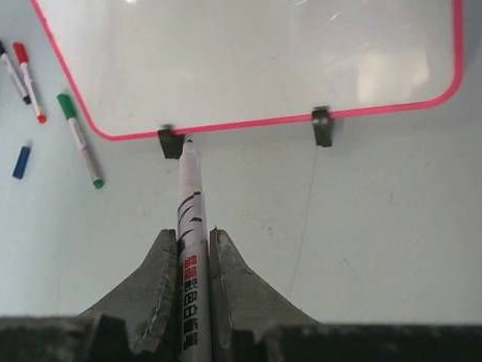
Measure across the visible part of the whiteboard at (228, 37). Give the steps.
Actual size ≈ 35.2 cm
Opposite edges: (49, 37), (461, 37)
Size in the image = 461 - 49 = 412 px
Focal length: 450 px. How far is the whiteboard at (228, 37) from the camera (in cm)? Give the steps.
Depth = focal length · actual size / size in the image = 450 · 35.2 / 412 = 38.4 cm
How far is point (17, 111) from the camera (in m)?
0.600
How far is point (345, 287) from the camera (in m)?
0.365
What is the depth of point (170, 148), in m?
0.445
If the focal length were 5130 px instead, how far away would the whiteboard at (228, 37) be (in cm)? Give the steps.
Depth = focal length · actual size / size in the image = 5130 · 35.2 / 412 = 438.3 cm
